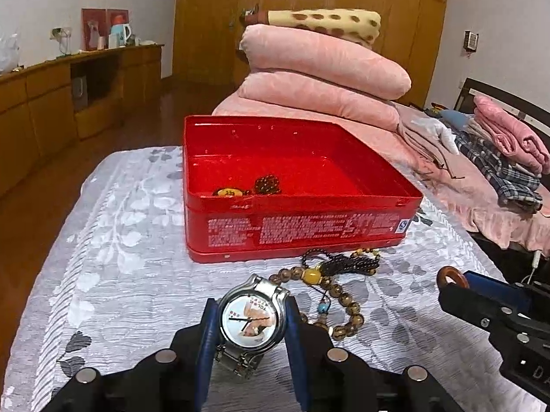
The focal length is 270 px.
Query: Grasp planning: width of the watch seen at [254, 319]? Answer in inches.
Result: About 1.1in.
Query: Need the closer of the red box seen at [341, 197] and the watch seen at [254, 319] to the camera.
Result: The watch is closest.
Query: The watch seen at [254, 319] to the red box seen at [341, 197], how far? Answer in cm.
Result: It comes to 14.9cm.
